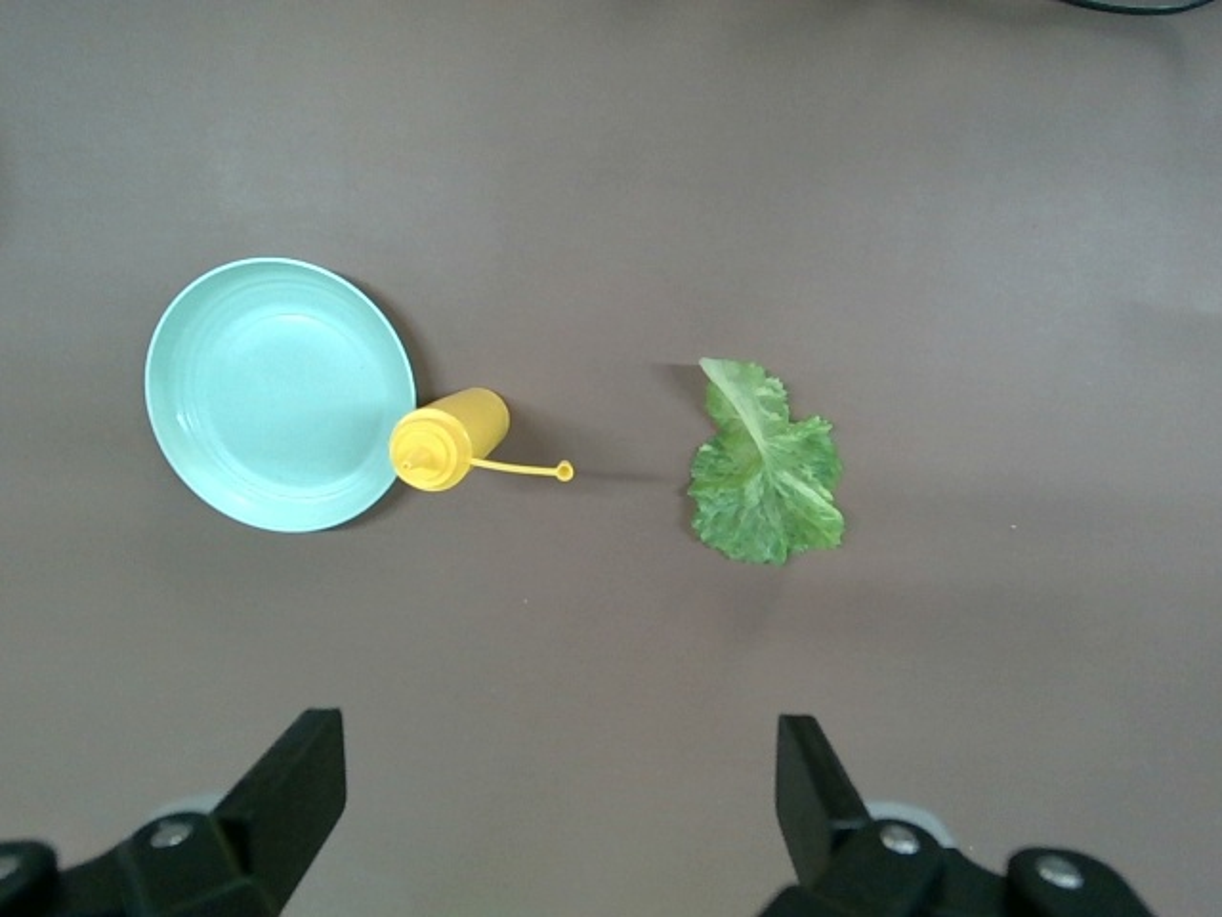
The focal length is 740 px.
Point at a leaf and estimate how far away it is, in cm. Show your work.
Location: (766, 476)
Edge pixels: (760, 563), (778, 381)
Size in the image = √((778 - 760)² + (563 - 381)²) = 183 px
True size ≈ 13.8 cm
Distance from the camera = focal length × true size / size in the image = 740 × 13.8 / 183 = 55.8 cm
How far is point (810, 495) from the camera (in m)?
0.543
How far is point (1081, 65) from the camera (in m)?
0.495
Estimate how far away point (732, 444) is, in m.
0.546
